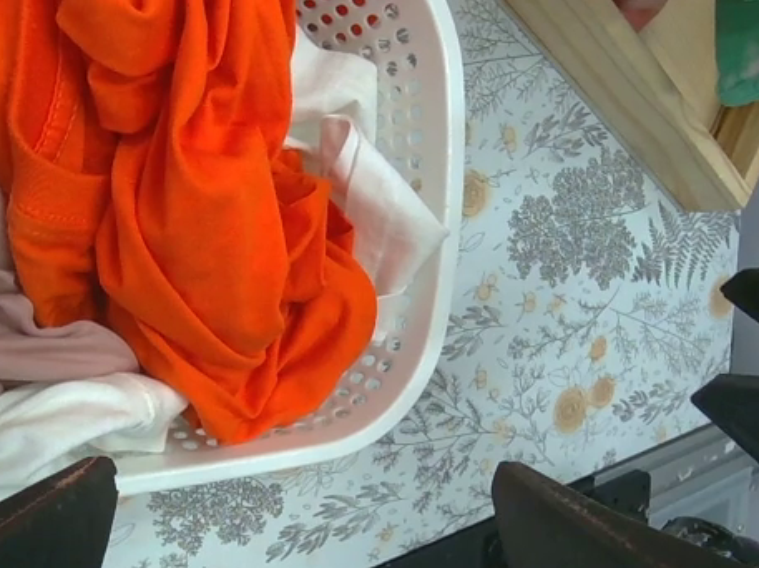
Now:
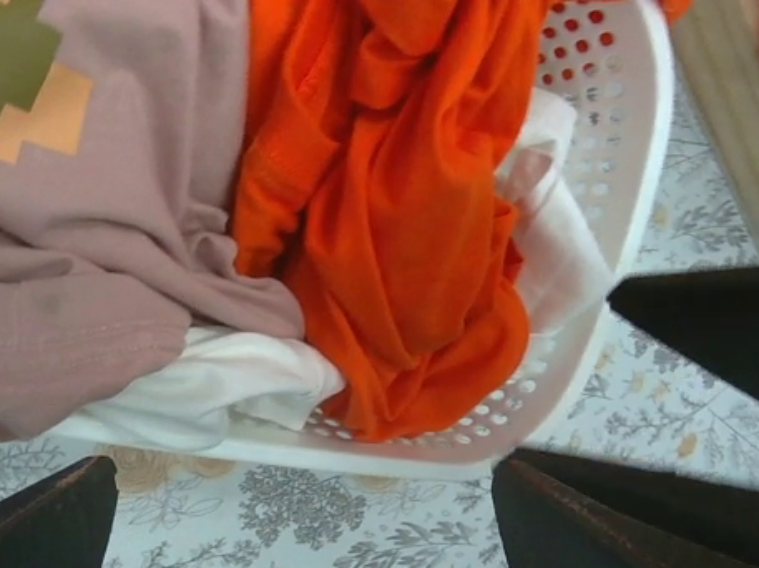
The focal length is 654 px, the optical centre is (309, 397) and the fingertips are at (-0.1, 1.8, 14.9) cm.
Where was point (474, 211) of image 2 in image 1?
[251, 210]
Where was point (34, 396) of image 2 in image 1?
out of view
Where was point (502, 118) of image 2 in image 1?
[267, 105]
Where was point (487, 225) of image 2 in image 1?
[273, 217]
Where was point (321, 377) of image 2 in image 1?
[151, 405]
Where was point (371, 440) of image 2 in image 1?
[240, 442]
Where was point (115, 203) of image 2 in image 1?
out of view
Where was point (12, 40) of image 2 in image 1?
out of view
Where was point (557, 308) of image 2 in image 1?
[397, 265]
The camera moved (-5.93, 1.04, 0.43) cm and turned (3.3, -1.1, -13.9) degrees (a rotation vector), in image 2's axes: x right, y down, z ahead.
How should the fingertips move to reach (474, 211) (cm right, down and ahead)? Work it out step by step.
Match in image 1: (251, 210)
Lens distortion: small
Without the rotation = (251, 210) rotated by (-3.3, 1.1, 13.9) degrees = (306, 243)
Disparity in x = 306 − 474 = -168 px
Pixels from centre = 306 − 309 = -3 px
Depth = (focal length × move right − pixels from centre × move ahead) / disparity = (654 × (-5.93) − (-3) × 0.43) / (-168) = (-3878.22 − (-1.29)) / (-168) = -3876.93 / (-168) = 23.1 cm
Right of the camera = (x − centre x) × depth / focal length = (474 − 309) × 23.1 / 654 = 5.8 cm
Down from the camera = (y − centre y) × depth / focal length = (211 − 397) × 23.1 / 654 = -6.6 cm
Offset = (right, down, depth) − fingertips = (5.8, -6.6, 23.1) − (-0.1, 1.8, 14.9) = (5.9, -8.4, 8.2) cm
Between the fingers? no
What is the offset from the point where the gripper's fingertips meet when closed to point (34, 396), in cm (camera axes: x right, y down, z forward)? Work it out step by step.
Match in image 1: out of view, so can't triangulate
Estimated depth ≈ 16.9 cm
Right of the camera = (x − centre x) × depth / focal length = (34 − 309) × 16.9 / 654 = -7.1 cm
Down from the camera = (y − centre y) × depth / focal length = (396 − 397) × 16.9 / 654 = 0.0 cm
Offset = (right, down, depth) − fingertips = (-7.1, 0.0, 16.9) − (-0.1, 1.8, 14.9) = (-7.0, -1.8, 2.0) cm
Between the fingers? no
